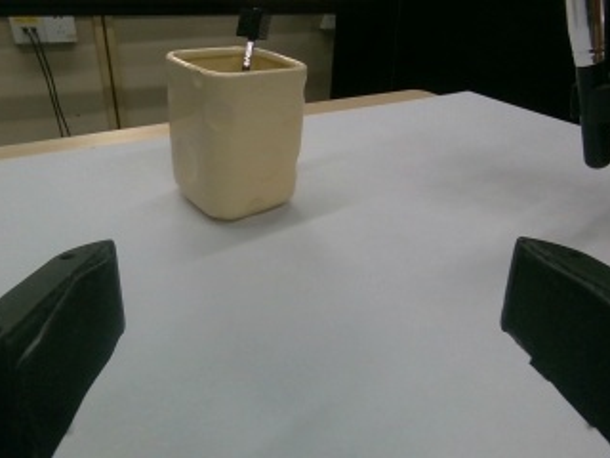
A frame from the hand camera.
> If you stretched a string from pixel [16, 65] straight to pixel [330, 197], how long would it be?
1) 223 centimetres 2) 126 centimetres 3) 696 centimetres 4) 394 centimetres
2)
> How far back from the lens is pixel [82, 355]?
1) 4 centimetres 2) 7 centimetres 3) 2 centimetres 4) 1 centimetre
2)
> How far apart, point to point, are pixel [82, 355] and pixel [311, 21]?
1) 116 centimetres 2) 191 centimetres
2)
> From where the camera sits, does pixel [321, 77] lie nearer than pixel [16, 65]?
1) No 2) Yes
1)
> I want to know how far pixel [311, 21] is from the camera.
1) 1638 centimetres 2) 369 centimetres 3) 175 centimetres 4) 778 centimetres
3)
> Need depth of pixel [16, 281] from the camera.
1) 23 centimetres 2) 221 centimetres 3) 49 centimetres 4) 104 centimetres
1)
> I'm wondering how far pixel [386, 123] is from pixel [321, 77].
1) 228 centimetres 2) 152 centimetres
2)
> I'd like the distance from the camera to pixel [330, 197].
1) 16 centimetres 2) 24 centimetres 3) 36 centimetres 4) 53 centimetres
3)
